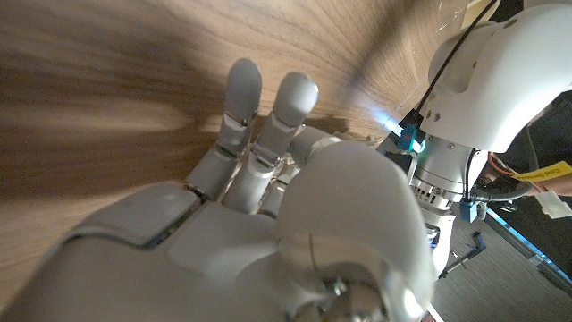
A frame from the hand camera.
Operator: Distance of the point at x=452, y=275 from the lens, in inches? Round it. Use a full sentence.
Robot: The distance between the lens and the point at x=452, y=275 is 66 inches.
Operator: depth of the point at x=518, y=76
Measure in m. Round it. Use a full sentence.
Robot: The camera sees the point at x=518, y=76 at a depth of 0.15 metres.
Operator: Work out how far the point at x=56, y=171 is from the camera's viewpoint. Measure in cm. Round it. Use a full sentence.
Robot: Relative to the camera, the point at x=56, y=171 sits at a depth of 9 centimetres.
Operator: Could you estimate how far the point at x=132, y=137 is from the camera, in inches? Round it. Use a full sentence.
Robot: The point at x=132, y=137 lies at roughly 4 inches from the camera.
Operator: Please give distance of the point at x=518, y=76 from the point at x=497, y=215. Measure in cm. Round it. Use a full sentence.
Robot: The distance separating the point at x=518, y=76 and the point at x=497, y=215 is roughly 192 centimetres.
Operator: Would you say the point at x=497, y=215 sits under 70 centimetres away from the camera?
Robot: no
